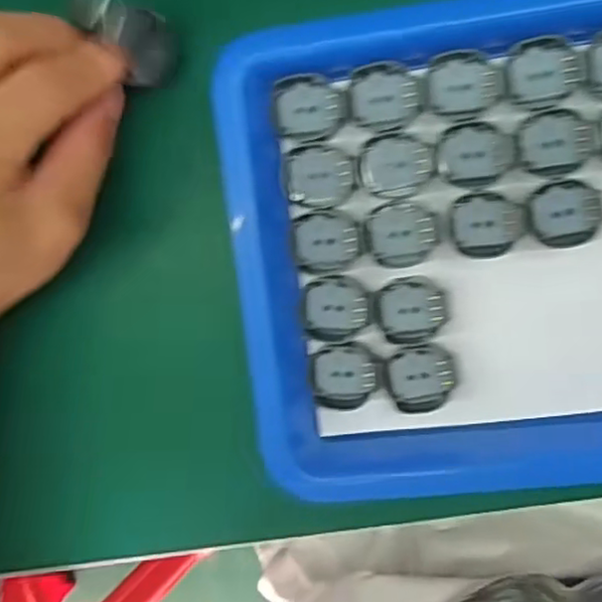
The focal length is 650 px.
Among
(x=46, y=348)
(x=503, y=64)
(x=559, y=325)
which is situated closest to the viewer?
(x=503, y=64)

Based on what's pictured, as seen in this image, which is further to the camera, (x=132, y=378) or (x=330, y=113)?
(x=132, y=378)

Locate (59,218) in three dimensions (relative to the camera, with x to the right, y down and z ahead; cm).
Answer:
(-8.4, -3.1, 24.5)

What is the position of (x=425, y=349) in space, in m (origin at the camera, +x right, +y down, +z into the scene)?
(0.049, 0.018, 0.249)

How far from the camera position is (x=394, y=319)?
25.0 centimetres

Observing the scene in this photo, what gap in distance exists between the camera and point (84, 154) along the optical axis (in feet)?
0.818

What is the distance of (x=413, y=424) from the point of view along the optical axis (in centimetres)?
25.6

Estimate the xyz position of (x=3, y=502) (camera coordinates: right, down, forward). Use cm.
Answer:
(-12.4, 8.4, 31.3)

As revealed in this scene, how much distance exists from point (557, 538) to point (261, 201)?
22.4cm

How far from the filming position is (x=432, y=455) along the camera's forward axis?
0.275m

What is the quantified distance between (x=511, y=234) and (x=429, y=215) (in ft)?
0.103

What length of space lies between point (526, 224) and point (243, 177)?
10.5 centimetres

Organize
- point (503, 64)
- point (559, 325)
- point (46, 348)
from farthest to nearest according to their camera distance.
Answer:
point (46, 348) → point (559, 325) → point (503, 64)

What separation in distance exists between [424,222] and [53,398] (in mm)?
174

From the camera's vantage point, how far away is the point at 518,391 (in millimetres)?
248

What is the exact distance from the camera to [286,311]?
0.252 meters

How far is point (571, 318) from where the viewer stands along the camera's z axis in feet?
0.797

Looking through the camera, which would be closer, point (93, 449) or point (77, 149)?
point (77, 149)

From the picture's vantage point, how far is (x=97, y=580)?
123.6 cm

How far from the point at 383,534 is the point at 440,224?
18.7 cm

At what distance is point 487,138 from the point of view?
0.228 metres

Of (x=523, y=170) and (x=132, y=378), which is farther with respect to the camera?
(x=132, y=378)

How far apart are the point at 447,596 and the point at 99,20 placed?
0.275 metres
